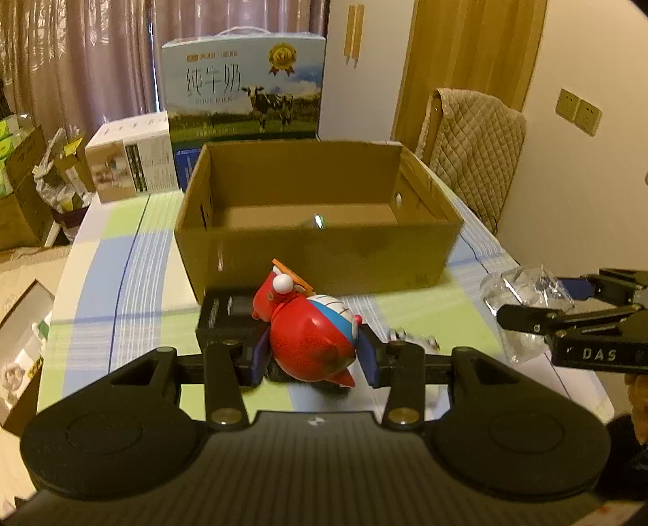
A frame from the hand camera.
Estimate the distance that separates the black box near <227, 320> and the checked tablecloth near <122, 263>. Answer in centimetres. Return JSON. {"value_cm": 24.6}
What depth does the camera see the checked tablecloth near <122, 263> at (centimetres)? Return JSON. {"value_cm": 41.2}
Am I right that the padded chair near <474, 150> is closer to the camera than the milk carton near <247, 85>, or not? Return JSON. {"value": false}
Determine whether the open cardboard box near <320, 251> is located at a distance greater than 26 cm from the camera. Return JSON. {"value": true}
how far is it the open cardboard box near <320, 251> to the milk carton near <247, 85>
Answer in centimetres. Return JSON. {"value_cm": 32.4}
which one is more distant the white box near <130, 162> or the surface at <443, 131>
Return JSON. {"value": "surface at <443, 131>"}
